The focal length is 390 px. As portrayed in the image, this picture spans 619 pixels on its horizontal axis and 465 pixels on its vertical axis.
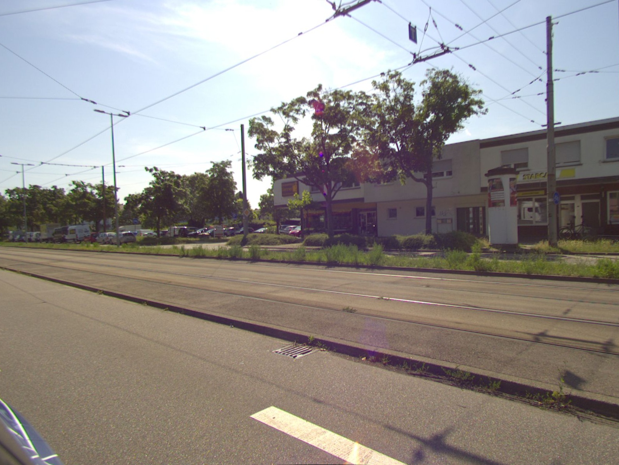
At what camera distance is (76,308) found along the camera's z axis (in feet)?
27.4

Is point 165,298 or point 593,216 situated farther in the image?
point 593,216

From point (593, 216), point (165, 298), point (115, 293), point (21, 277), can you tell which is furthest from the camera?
point (593, 216)

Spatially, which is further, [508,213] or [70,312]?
[508,213]

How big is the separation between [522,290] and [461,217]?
23540 millimetres

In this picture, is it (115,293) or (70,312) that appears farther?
(115,293)

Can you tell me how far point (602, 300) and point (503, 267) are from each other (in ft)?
11.5

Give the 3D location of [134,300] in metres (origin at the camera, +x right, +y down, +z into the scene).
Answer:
(-4.03, 1.51, 9.06)

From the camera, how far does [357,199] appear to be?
34.4 meters

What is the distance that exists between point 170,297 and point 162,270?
6.94 m

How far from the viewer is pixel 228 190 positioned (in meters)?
47.9

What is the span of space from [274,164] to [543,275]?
19.1 meters

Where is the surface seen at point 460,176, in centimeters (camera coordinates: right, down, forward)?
(1104, -398, 2779)

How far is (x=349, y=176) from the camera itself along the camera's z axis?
25926 millimetres

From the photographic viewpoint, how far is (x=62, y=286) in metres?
12.2

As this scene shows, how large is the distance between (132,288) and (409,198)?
79.1ft

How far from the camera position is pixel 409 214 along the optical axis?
32837 millimetres

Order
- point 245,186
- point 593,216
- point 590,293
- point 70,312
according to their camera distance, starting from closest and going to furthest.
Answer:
point 590,293
point 70,312
point 593,216
point 245,186

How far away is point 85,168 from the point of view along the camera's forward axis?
81.8ft

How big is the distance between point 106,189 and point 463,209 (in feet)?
179

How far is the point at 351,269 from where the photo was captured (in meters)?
12.8

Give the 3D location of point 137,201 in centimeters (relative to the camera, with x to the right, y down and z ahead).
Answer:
(-2106, -370, 4810)

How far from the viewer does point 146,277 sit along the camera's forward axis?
43.2 feet
